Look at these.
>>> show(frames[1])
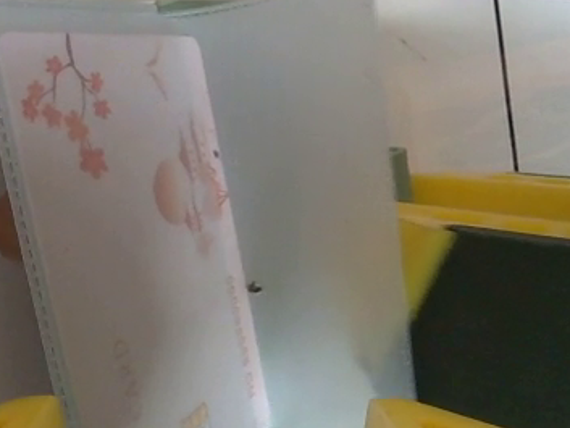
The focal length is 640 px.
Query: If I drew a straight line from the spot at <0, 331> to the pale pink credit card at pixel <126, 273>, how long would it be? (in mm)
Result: 24 millimeters
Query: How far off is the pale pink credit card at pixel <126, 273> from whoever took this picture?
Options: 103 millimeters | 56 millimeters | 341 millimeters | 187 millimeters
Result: 103 millimeters
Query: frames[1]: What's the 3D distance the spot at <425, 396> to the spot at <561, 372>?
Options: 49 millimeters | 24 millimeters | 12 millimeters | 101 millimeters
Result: 24 millimeters
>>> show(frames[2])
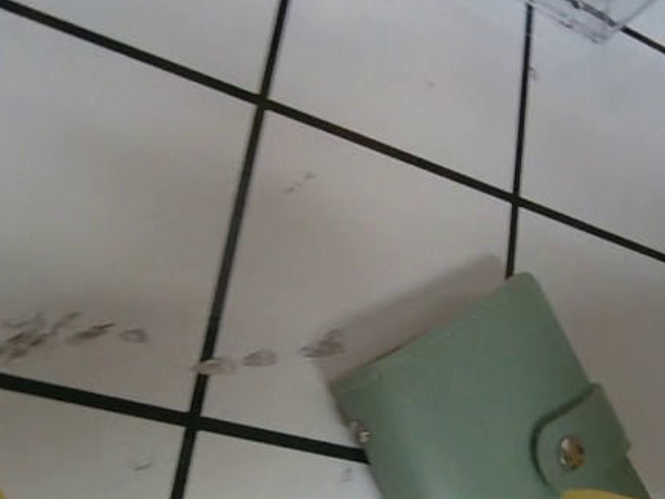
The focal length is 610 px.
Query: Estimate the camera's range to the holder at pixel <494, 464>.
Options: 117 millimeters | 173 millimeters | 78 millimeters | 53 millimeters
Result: 173 millimeters
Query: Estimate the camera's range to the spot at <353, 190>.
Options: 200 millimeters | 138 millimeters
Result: 200 millimeters
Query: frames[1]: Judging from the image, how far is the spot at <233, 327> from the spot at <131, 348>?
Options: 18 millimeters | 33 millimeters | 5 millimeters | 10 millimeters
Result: 33 millimeters
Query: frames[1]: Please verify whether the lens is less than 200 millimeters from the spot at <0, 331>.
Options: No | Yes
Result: Yes
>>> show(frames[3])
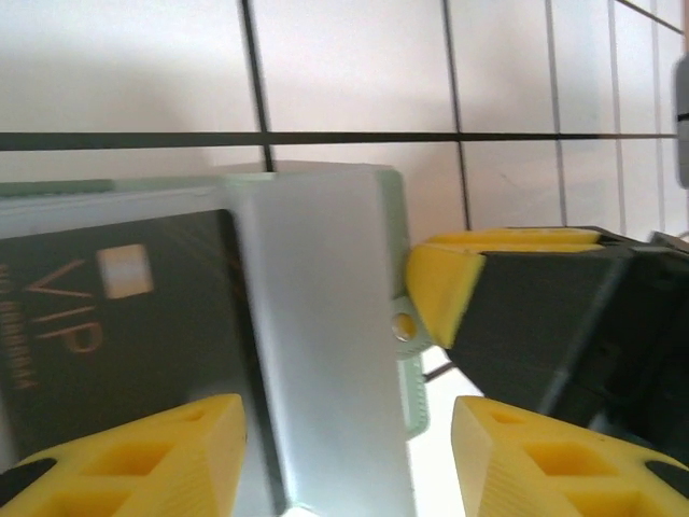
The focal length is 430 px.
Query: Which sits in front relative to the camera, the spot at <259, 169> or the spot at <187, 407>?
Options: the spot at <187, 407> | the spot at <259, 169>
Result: the spot at <187, 407>
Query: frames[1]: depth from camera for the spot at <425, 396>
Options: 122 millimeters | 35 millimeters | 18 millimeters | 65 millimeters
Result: 122 millimeters
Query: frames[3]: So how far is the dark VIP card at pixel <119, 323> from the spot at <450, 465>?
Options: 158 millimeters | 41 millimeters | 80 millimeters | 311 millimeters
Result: 158 millimeters
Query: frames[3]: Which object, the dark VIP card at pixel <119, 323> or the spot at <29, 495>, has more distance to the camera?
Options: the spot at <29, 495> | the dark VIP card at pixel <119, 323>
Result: the dark VIP card at pixel <119, 323>
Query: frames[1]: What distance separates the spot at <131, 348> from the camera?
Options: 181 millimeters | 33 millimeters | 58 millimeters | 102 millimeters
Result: 102 millimeters
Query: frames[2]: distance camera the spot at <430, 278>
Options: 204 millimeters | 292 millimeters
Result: 204 millimeters
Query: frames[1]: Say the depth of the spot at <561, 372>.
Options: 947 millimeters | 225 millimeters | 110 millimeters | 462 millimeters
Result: 110 millimeters
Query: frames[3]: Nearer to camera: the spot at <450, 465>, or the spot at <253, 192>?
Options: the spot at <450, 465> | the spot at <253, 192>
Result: the spot at <253, 192>
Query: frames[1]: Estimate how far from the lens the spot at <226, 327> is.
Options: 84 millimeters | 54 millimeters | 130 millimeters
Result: 130 millimeters
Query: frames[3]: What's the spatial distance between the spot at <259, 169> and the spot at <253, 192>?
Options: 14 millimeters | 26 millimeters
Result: 14 millimeters
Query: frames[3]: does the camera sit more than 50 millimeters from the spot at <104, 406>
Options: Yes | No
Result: Yes
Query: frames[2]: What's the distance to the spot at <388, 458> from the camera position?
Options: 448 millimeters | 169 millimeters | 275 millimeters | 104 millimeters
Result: 169 millimeters
